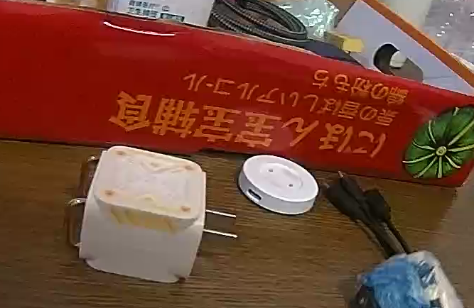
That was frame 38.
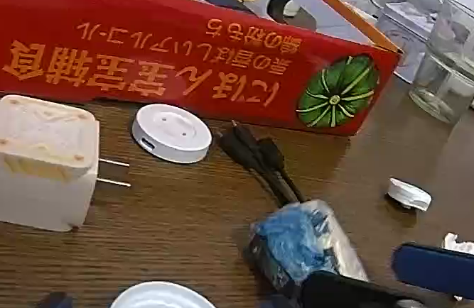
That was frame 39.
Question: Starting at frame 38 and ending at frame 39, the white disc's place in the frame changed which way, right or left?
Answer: Left

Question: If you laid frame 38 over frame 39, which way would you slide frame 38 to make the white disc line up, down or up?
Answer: Up

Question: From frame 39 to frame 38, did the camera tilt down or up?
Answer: Up

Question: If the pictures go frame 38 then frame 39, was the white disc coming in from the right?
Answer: Yes

